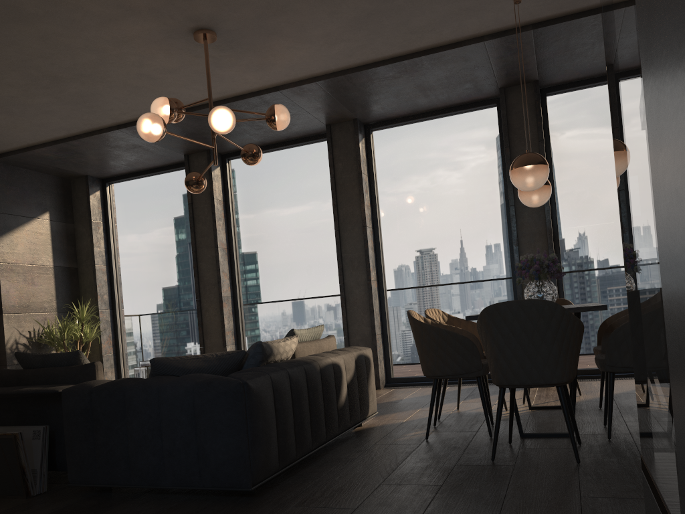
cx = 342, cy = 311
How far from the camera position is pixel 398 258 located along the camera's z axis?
6.71 m

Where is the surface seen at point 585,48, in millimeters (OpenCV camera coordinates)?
(2148, -2319, 5219)

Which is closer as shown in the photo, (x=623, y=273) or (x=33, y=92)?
(x=33, y=92)

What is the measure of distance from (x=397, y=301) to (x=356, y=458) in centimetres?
346

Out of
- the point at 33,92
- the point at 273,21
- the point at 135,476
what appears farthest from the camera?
the point at 33,92

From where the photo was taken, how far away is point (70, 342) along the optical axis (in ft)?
25.6

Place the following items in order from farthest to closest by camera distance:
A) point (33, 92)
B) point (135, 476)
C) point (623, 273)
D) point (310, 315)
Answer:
1. point (310, 315)
2. point (623, 273)
3. point (33, 92)
4. point (135, 476)

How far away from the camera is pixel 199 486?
2815 mm

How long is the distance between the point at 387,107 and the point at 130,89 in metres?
2.58

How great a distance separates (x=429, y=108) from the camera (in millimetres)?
6434

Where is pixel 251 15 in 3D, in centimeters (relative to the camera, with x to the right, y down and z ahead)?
(-66, -214, 428)

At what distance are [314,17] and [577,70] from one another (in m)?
2.82

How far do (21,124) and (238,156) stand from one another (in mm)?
2409

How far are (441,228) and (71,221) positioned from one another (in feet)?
16.4

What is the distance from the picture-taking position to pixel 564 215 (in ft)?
20.0

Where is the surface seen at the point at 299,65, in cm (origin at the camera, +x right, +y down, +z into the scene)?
(-38, -215, 519)

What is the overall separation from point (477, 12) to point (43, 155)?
5146 millimetres

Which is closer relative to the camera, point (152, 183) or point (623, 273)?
point (623, 273)

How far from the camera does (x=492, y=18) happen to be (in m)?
4.63

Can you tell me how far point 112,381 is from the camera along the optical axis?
3.06 m

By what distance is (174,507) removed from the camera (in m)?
2.78

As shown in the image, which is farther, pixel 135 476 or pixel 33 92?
pixel 33 92

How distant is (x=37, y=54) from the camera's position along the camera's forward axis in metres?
4.58
